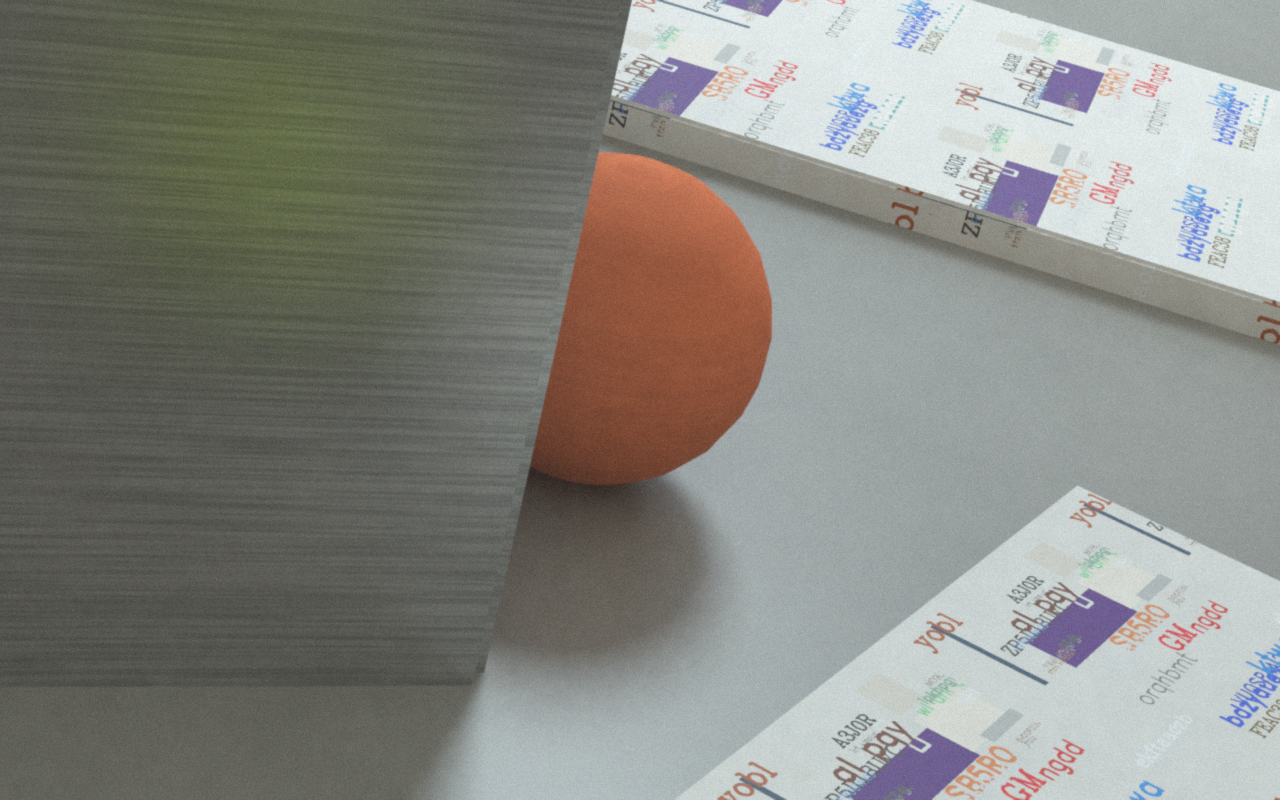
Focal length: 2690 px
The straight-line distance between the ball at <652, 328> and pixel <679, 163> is 7.0 inches.
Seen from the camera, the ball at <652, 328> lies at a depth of 17.1 inches.
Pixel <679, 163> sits 23.8 inches from the camera.
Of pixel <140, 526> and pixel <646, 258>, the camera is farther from pixel <646, 258>.
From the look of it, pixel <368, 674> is 15.7 inches from the camera.
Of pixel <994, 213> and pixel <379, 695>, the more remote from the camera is pixel <994, 213>.
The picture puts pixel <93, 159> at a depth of 13.6 inches.
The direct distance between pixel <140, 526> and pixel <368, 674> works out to 1.8 inches.
